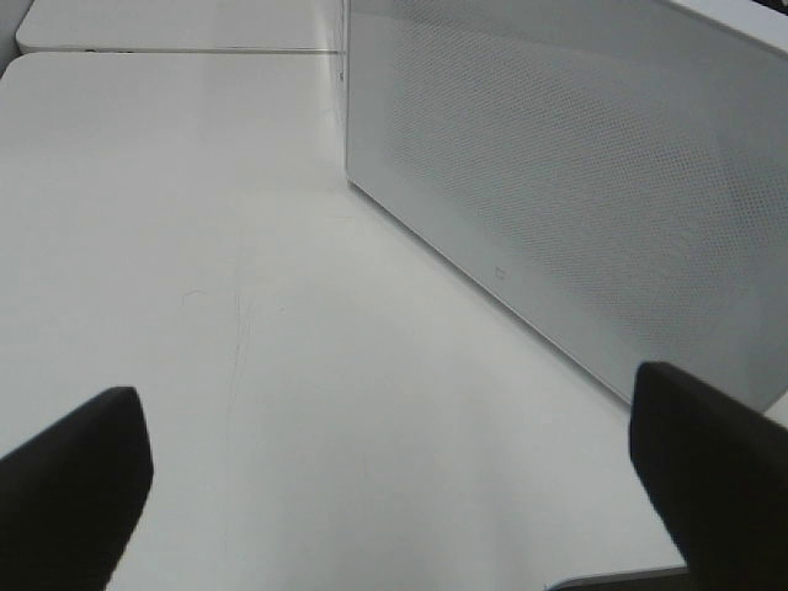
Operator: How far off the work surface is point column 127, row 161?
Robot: 0.0 in
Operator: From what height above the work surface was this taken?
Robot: 14.2 in
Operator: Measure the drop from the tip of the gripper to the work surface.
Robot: 9.8 in
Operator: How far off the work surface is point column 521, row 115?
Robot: 6.2 in
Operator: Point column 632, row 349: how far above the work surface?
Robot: 2.1 in
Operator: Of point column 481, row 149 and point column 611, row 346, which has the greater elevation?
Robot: point column 481, row 149
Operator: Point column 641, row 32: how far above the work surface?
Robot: 9.0 in
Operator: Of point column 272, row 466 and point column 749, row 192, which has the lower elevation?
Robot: point column 272, row 466
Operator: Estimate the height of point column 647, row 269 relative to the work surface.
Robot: 4.5 in
